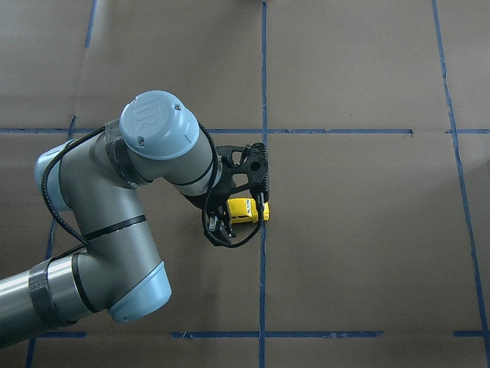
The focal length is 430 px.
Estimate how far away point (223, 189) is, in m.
0.589
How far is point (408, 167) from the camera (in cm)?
87.1
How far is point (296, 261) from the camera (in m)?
0.800
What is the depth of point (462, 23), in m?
0.995
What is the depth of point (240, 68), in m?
0.953
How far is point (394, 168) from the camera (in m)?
0.868
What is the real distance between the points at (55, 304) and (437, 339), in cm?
61.6
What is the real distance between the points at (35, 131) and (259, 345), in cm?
62.8
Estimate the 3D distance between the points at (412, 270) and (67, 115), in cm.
76.5
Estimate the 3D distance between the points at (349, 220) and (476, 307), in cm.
27.2
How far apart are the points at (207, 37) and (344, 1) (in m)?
0.340
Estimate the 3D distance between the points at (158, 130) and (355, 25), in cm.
69.1
